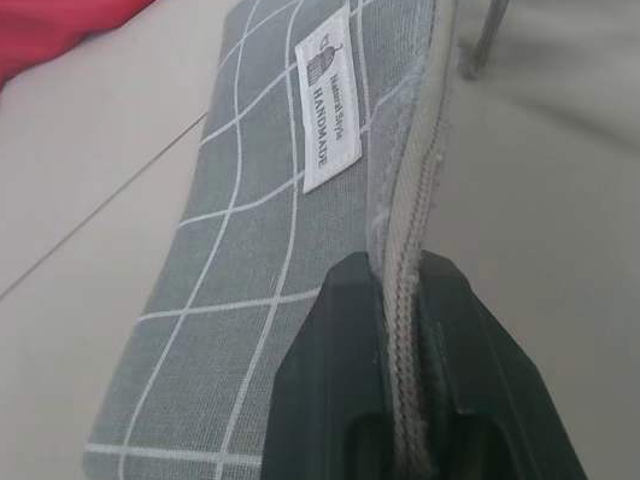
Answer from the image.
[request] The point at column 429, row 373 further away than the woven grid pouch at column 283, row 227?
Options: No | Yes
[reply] No
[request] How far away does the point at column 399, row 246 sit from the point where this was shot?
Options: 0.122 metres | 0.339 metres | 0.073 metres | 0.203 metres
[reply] 0.073 metres
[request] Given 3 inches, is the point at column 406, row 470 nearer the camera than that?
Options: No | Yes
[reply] Yes
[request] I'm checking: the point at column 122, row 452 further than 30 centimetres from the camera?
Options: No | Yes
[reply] No
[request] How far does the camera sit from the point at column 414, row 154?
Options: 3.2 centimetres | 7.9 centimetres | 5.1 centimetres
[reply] 7.9 centimetres
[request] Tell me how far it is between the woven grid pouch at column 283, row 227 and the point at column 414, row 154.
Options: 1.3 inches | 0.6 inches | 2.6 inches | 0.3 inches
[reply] 2.6 inches
